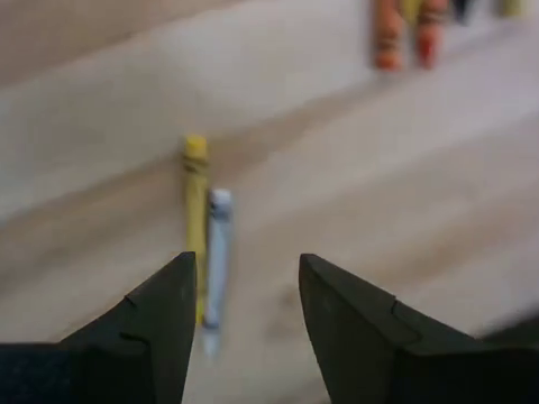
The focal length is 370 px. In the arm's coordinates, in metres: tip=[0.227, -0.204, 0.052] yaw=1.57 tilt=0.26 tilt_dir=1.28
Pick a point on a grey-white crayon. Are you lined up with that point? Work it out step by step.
Grey-white crayon: at (219, 212)
Spot straight below the gripper: (208, 197)
Error right in the picture: about 0.004 m
Error up in the picture: about -0.007 m
Picture right, in the arm's axes = (cos(yaw), sin(yaw)) = (cos(1.57), sin(1.57)) = (0.001, 1.000)
Picture up, in the arm's axes = (-sin(yaw), cos(yaw)) = (-1.000, 0.001)
Move = error right * picture right + error up * picture up = 0.004 * (0.001, 1.000) + (-0.007) * (-1.000, 0.001) = (0.007, 0.004) m
Goal = tip + move = (0.227, -0.204) + (0.007, 0.004) = (0.234, -0.200) m
Distance to move = sqrt(0.007^2 + 0.004^2) = 0.008 m
Lined up (within 0.02 m)? 0.008 < 0.02, so yes
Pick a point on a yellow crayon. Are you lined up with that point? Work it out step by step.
Yellow crayon: at (197, 149)
Spot straight below the gripper: (208, 197)
Error right in the picture: about -0.005 m
Error up in the picture: about 0.023 m
Picture right, in the arm's axes = (cos(yaw), sin(yaw)) = (cos(1.57), sin(1.57)) = (0.001, 1.000)
Picture up, in the arm's axes = (-sin(yaw), cos(yaw)) = (-1.000, 0.001)
Move = error right * picture right + error up * picture up = -0.005 * (0.001, 1.000) + 0.023 * (-1.000, 0.001) = (-0.023, -0.005) m
Goal = tip + move = (0.227, -0.204) + (-0.023, -0.005) = (0.204, -0.209) m
Distance to move = sqrt((-0.023)^2 + (-0.005)^2) = 0.024 m
Lined up (within 0.02 m)? 0.024 >= 0.02, so no
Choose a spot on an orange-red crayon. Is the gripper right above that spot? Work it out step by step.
Orange-red crayon: at (429, 40)
Spot straight below the gripper: (208, 197)
Error right in the picture: about 0.095 m
Error up in the picture: about 0.063 m
Picture right, in the arm's axes = (cos(yaw), sin(yaw)) = (cos(1.57), sin(1.57)) = (0.001, 1.000)
Picture up, in the arm's axes = (-sin(yaw), cos(yaw)) = (-1.000, 0.001)
Move = error right * picture right + error up * picture up = 0.095 * (0.001, 1.000) + 0.063 * (-1.000, 0.001) = (-0.063, 0.095) m
Goal = tip + move = (0.227, -0.204) + (-0.063, 0.095) = (0.164, -0.109) m
Distance to move = sqrt((-0.063)^2 + 0.095^2) = 0.114 m
Lined up (within 0.02 m)? 0.114 >= 0.02, so no
